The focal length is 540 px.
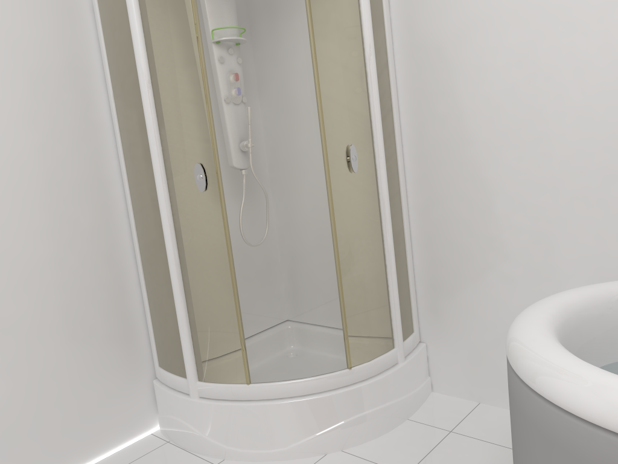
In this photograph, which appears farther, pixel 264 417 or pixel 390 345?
pixel 390 345

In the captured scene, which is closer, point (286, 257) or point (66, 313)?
point (66, 313)

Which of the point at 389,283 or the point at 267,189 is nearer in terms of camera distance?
the point at 389,283

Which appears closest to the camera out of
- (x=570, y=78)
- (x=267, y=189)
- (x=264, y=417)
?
(x=570, y=78)

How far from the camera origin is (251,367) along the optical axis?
276 centimetres

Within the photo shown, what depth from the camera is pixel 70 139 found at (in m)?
2.15

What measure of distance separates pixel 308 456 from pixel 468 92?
1556 mm

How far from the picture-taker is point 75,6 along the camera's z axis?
7.07 feet

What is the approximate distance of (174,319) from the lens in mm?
2187

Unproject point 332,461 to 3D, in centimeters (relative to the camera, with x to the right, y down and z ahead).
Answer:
(9, 87, 203)

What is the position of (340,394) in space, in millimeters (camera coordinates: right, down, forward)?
(123, 633, 2082)

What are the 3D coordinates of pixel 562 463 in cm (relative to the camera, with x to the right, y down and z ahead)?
(54, 49, 113)

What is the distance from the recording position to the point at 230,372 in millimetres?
2098

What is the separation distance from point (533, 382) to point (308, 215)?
1728 millimetres

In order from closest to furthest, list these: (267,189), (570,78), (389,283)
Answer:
(570,78) < (389,283) < (267,189)

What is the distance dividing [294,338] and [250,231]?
65cm

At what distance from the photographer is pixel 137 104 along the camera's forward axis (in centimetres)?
207

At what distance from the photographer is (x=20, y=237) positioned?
6.60 ft

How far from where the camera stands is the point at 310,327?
114 inches

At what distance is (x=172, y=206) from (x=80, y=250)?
18.0 inches

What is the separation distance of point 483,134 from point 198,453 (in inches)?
67.9

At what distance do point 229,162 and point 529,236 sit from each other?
4.44ft

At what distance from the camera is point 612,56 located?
176 centimetres
